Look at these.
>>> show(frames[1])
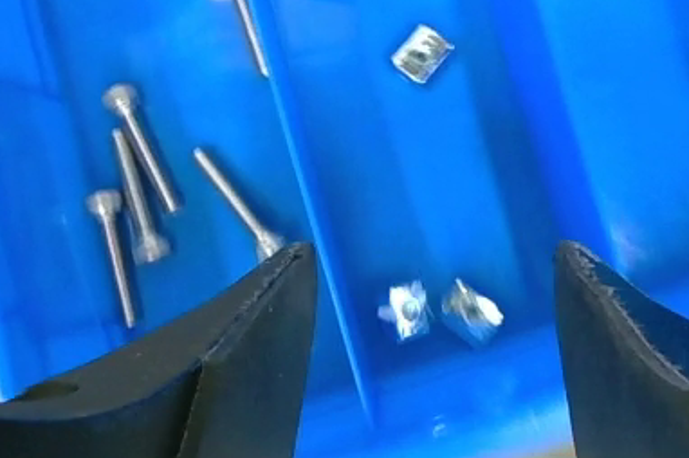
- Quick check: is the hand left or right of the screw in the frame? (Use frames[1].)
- right
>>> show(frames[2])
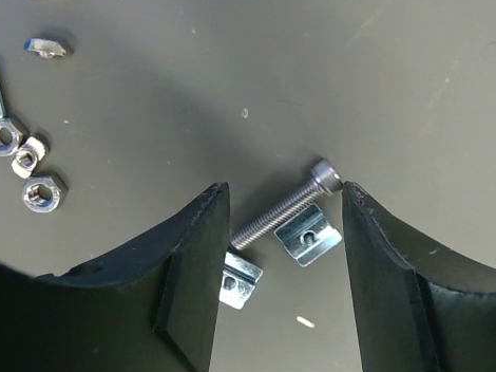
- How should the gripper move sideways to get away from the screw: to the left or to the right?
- left
